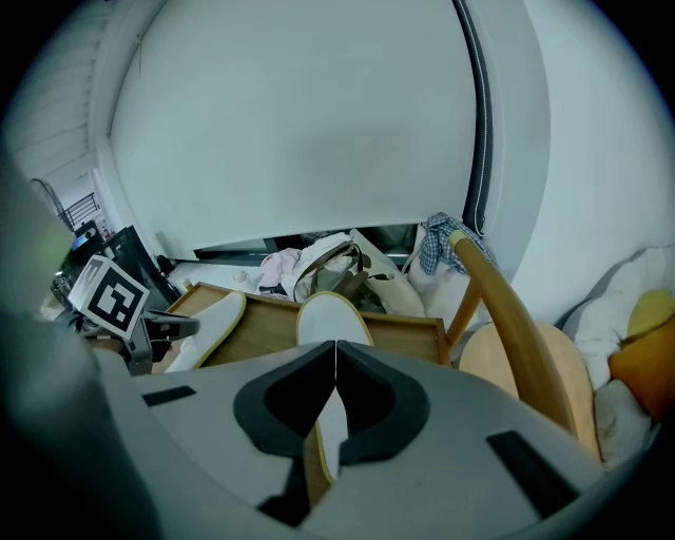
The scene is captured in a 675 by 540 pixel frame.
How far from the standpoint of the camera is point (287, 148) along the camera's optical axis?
0.465 meters

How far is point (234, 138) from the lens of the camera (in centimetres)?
45.3

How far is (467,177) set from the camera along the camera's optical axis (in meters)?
0.422

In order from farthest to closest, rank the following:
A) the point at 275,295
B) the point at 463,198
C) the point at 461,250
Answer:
the point at 275,295 → the point at 463,198 → the point at 461,250

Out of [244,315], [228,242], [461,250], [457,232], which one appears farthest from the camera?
[228,242]

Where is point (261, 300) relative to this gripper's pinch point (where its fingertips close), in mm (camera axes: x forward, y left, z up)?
(206, 158, -17)

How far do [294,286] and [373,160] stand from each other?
1.686ft

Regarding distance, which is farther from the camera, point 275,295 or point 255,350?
point 275,295

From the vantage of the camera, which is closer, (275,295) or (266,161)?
(266,161)

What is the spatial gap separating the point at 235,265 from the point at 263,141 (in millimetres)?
892

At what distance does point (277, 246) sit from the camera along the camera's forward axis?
77.9 cm

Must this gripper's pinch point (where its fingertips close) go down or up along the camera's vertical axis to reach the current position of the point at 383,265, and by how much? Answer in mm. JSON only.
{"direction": "up", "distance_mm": 59}

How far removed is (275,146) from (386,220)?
496 mm

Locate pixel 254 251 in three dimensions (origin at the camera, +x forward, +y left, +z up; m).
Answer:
(1.085, 0.620, 0.114)

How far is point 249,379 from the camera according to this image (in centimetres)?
5.6

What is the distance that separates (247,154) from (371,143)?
18.28 inches

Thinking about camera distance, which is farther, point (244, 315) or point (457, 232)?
point (244, 315)

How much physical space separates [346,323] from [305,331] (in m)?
0.065

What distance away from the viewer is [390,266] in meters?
0.588

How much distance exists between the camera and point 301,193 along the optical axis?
22.48 inches

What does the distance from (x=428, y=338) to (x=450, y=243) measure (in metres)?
0.140

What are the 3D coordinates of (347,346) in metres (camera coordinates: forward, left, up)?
(0.096, -0.005, -0.051)

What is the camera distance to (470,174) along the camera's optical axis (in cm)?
41.3

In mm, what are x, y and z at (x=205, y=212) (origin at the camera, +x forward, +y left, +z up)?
(690, 728, 296)

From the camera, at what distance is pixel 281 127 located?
1.378 ft

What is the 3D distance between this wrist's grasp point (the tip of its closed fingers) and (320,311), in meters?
0.147

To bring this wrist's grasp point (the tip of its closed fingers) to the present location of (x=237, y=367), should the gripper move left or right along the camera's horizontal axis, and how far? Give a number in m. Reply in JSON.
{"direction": "left", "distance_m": 0.043}
